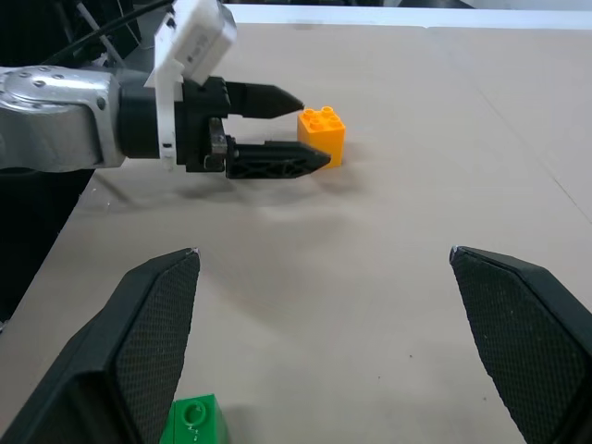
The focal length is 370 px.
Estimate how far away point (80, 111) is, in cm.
20.4
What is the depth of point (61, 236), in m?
0.242
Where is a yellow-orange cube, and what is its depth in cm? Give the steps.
Location: (321, 129)
Edge pixels: (297, 135), (344, 138)
Apparent size = √((344 − 297)² + (138 − 135)²) = 47 px
Actual size ≈ 3.7 cm
Depth = focal length × actual size ÷ apparent size = 370 × 3.7 ÷ 47 = 29.1 cm
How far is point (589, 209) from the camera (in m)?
0.270
